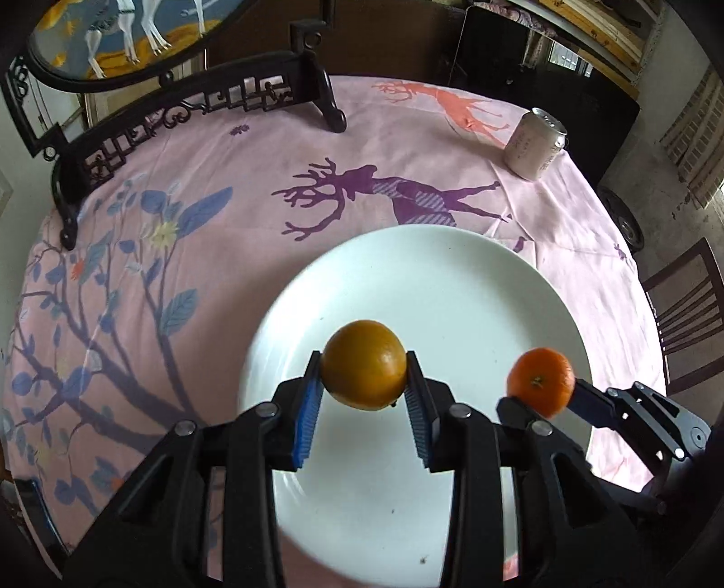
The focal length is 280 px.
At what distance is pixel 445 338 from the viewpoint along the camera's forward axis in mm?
192

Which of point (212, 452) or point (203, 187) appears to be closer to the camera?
point (212, 452)

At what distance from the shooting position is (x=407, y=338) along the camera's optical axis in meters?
0.189

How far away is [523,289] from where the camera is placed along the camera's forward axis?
0.200 metres

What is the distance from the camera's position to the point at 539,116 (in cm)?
24.3

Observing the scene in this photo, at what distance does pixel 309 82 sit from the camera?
276mm

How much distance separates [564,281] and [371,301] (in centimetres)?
20.9

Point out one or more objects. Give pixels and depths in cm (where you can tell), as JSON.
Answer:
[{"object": "pale drink can", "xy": [536, 143], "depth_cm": 25.7}, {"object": "wooden chair", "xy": [688, 312]}, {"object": "mandarin", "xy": [541, 381], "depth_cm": 12.3}, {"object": "large white plate", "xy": [453, 290], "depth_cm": 20.6}, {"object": "dull yellow-orange fruit", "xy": [364, 364], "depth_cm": 9.9}]

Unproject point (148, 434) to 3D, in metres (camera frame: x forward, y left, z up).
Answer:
(0.138, 0.158, -0.109)

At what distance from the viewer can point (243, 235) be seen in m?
0.213

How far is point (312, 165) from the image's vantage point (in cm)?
26.2

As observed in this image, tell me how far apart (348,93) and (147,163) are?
0.305m

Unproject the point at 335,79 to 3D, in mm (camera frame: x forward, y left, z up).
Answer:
(373, 46, 350)

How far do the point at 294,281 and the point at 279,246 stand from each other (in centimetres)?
5.9

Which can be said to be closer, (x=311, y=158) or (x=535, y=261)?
(x=535, y=261)

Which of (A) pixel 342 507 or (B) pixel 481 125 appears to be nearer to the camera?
(A) pixel 342 507

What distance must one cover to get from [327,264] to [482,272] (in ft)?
0.397

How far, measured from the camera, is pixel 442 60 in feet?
2.302
